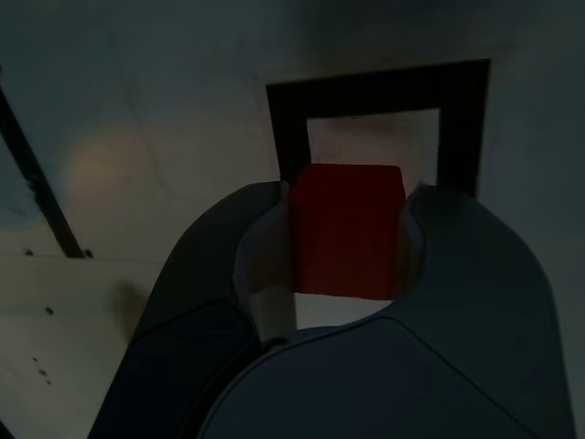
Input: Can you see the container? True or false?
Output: False
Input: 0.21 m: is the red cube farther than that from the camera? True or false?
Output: False
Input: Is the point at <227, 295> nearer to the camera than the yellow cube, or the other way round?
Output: I don't see a yellow cube.
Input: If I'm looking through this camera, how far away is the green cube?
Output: There isn't a green cube in this view.
